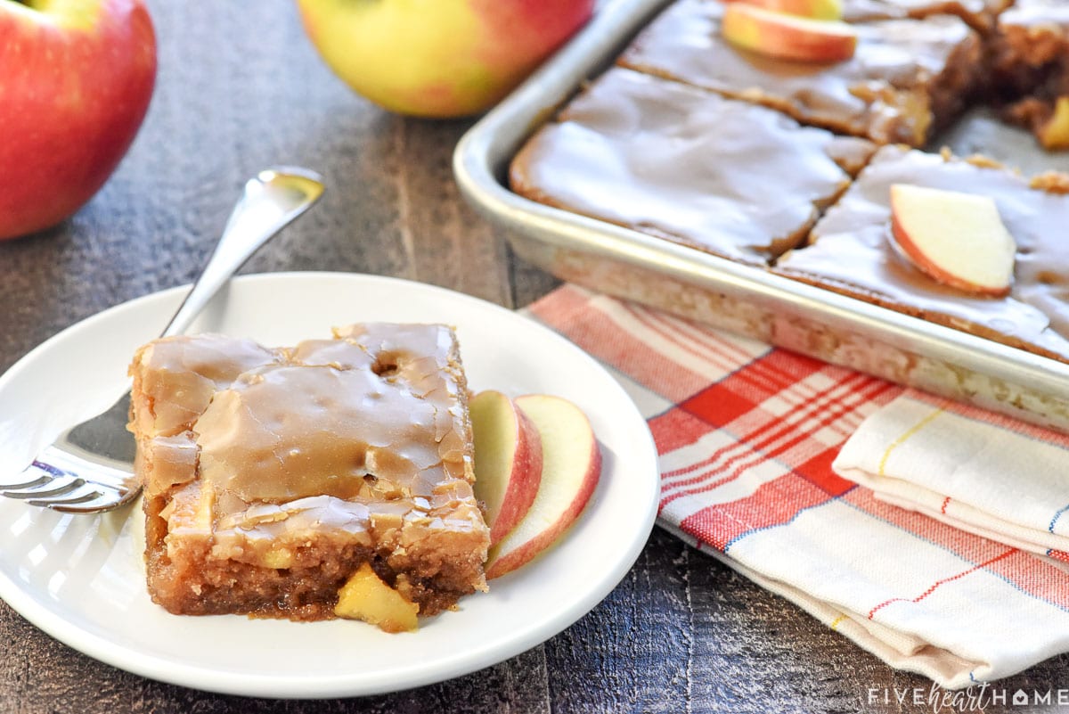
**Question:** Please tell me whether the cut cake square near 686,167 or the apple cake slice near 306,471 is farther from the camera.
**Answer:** The cut cake square, by depth.

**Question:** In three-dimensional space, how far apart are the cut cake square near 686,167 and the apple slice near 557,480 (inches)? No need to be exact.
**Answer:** Approximately 5 inches.

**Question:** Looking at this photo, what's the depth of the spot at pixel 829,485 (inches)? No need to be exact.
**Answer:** Roughly 16 inches from the viewpoint.

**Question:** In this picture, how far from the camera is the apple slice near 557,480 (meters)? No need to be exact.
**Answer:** Approximately 0.37 meters.

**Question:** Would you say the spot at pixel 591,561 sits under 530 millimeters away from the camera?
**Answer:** yes

